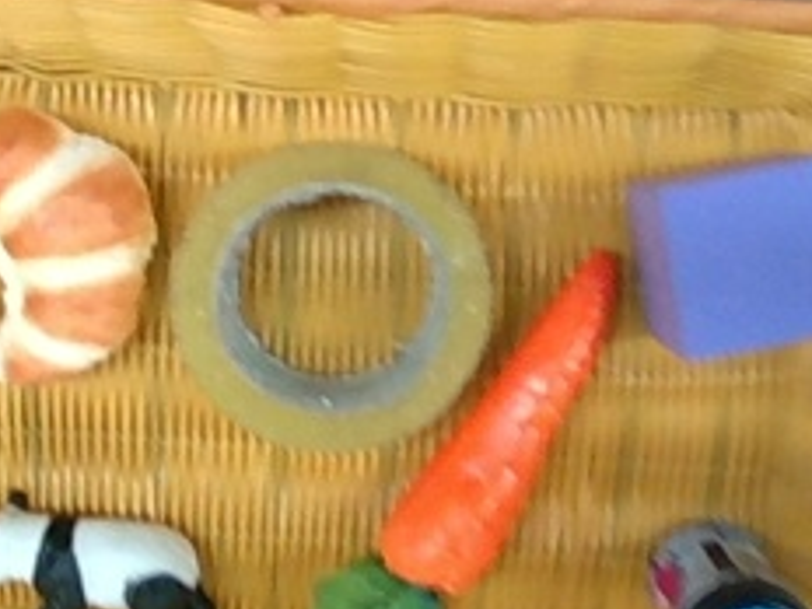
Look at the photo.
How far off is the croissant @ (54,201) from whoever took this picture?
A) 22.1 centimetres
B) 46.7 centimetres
B
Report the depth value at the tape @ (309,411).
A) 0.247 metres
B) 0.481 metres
B
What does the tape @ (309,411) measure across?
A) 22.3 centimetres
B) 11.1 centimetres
B
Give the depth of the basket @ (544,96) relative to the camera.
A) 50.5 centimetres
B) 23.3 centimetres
A
